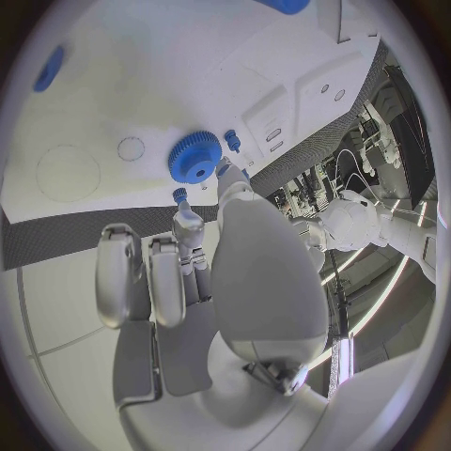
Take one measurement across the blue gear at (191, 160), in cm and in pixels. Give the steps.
Physical span: about 5.7 cm
Endpoints: (174, 178), (215, 137)
Span in the image = sqrt((215 - 174)^2 + (178 - 137)^2) = 58 px
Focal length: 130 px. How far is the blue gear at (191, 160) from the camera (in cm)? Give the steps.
Distance from the camera = focal length * physical span / span in the image = 130 * 5.7 / 58 = 12.8 cm
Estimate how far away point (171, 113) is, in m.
0.08
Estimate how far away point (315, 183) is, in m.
0.59
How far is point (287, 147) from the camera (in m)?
0.21
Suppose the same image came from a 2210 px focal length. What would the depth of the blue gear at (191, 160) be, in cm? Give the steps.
Distance from the camera = focal length * physical span / span in the image = 2210 * 5.7 / 58 = 217.2 cm
